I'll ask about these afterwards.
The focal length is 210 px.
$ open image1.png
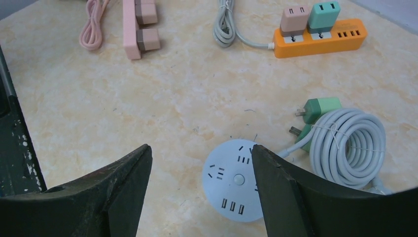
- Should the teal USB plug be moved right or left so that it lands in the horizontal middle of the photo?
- Left.
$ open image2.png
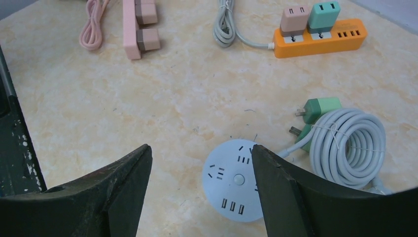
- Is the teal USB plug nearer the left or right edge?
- Right.
